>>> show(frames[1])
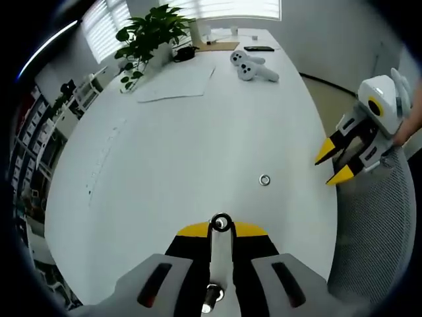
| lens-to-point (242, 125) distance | 30 cm. |
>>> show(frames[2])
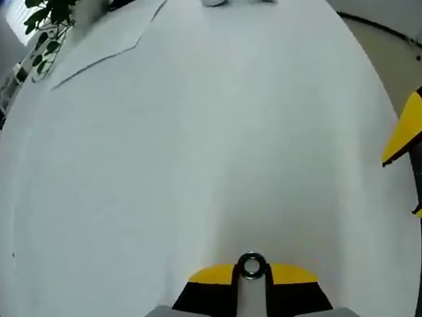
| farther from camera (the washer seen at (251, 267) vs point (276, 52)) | Point (276, 52). |
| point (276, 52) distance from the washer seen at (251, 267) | 21 cm. |
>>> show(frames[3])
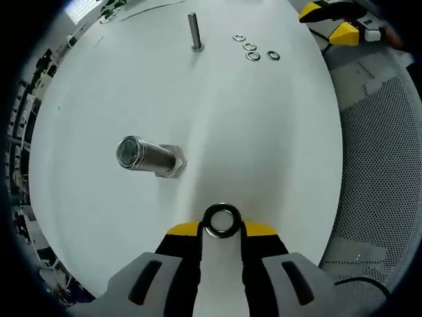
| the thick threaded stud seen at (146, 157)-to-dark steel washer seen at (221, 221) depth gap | 5 cm. |
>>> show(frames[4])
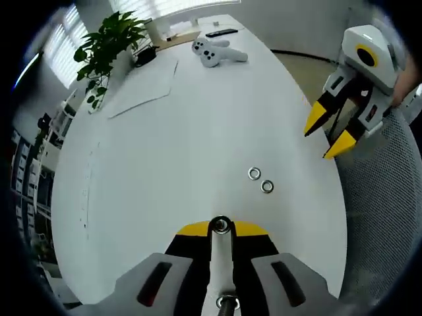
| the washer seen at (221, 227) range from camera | 12 cm. |
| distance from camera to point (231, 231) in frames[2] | 13 cm. |
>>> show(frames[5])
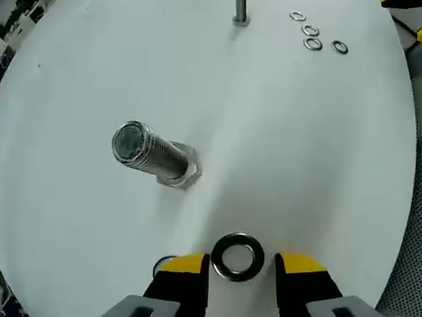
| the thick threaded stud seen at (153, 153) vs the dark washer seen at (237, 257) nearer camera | The thick threaded stud. |
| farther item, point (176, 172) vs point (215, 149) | Point (215, 149). |
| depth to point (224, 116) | 14 cm. |
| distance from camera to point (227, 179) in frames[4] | 21 cm. |
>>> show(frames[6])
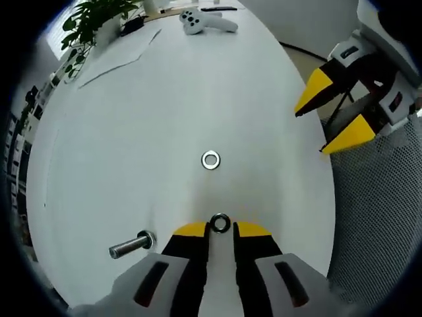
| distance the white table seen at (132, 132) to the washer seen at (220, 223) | 16 cm. |
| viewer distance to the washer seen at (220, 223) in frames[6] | 13 cm. |
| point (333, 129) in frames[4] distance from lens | 19 cm. |
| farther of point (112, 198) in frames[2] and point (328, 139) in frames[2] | Point (112, 198) in frames[2]. |
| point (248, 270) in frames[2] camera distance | 11 cm. |
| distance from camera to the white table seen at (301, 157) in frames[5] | 13 cm. |
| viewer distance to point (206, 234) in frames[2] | 13 cm. |
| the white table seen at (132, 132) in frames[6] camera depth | 16 cm. |
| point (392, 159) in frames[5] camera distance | 11 cm. |
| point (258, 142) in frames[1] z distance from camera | 27 cm. |
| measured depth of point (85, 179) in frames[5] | 15 cm. |
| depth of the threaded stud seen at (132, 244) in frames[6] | 9 cm. |
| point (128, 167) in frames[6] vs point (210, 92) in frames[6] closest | Point (128, 167) in frames[6]. |
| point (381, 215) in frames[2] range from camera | 10 cm. |
